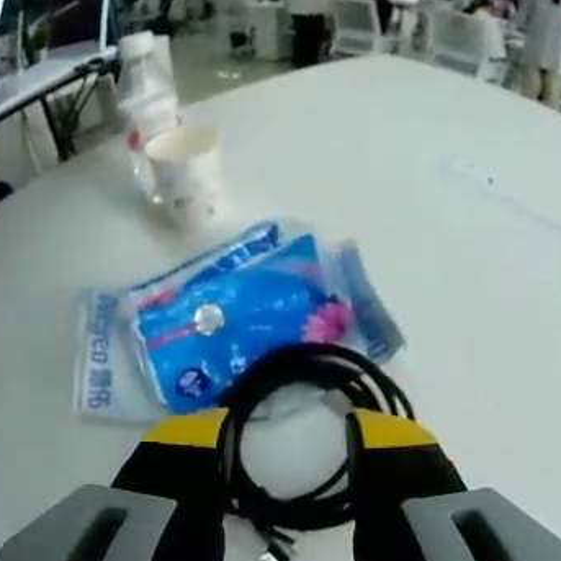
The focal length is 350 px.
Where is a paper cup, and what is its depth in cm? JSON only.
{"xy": [197, 206], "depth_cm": 29.4}
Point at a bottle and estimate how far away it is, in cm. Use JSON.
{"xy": [146, 92], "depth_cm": 27.4}
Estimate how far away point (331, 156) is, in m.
0.413
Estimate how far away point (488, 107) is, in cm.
58.5
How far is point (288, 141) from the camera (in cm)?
44.6
